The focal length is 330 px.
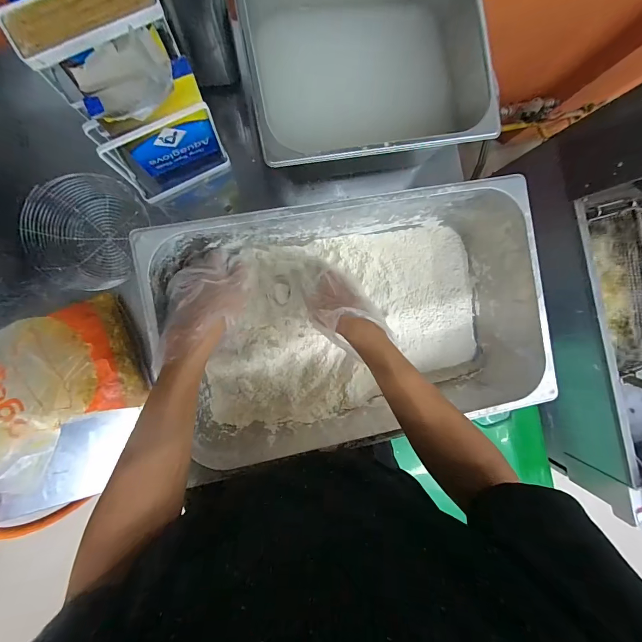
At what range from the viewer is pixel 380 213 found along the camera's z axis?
474mm

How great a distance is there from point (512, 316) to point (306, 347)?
32.7 cm

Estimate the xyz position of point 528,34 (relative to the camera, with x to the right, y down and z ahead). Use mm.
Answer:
(696, -958, 1090)

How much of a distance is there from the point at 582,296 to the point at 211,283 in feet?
2.180

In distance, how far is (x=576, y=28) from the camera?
0.991m

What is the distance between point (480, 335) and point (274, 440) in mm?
392

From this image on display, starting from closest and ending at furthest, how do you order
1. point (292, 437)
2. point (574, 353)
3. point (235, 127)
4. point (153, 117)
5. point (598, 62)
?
point (153, 117)
point (292, 437)
point (235, 127)
point (574, 353)
point (598, 62)

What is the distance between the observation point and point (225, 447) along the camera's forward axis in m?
0.464

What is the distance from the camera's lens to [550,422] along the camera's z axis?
78.6 cm

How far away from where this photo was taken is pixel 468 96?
0.476 metres

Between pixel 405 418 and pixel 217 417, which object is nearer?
pixel 405 418

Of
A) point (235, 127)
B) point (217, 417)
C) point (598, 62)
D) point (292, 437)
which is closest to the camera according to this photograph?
point (292, 437)

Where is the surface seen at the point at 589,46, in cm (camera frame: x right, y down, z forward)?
(82.1, -83.9, 99.3)

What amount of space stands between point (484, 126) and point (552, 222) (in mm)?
340

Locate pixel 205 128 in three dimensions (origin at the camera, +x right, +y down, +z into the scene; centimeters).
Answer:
(-16.1, -27.0, 46.4)

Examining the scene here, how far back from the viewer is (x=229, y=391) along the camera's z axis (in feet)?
1.779

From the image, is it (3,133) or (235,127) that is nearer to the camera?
(235,127)

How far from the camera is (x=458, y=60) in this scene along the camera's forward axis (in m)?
0.474

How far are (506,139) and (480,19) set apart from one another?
3.654ft

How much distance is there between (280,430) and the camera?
51.1cm

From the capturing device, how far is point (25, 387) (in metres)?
0.551

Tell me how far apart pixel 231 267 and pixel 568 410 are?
77.6 centimetres

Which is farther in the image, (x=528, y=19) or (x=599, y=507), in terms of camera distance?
(x=528, y=19)
